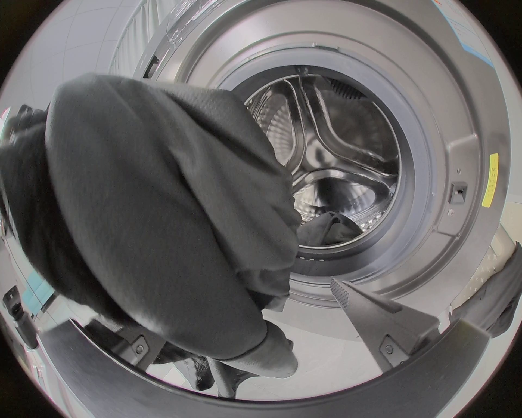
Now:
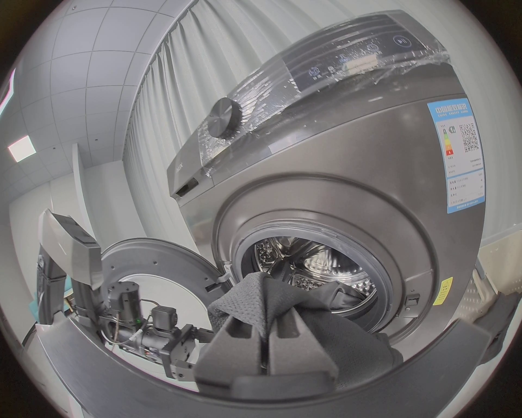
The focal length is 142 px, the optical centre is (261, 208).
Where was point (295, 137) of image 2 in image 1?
out of view
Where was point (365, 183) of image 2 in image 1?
out of view
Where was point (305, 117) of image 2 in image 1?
out of view
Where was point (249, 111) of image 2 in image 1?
out of view
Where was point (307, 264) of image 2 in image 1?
[292, 203]
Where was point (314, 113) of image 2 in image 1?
out of view
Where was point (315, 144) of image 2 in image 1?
out of view
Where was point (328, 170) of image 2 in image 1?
out of view
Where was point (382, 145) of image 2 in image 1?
out of view
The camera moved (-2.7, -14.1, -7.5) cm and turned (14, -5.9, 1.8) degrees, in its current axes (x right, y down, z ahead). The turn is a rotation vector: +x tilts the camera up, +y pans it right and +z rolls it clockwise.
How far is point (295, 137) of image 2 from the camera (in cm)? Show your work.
Same point in image 1: out of view, so can't triangulate
Depth by eye ≈ 14.3 cm
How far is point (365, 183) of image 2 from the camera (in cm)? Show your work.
Same point in image 1: out of view, so can't triangulate
Depth by eye ≈ 12.2 cm
